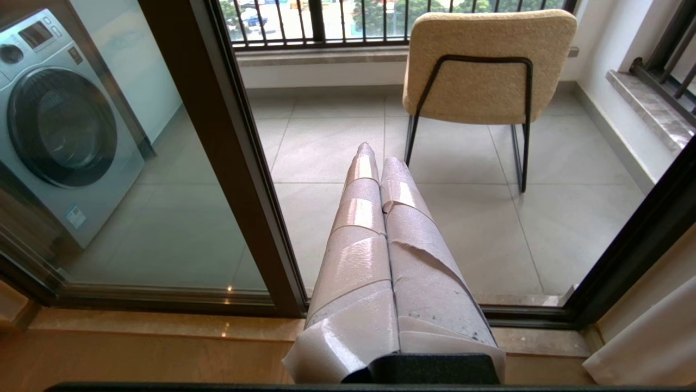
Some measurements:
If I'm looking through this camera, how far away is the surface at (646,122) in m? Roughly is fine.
1.6 metres

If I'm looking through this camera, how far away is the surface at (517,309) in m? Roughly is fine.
1.2 metres

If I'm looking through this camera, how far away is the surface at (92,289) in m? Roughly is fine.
1.3 metres

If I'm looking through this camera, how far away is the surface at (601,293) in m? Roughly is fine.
1.0 metres

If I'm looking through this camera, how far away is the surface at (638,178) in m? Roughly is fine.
1.6 metres

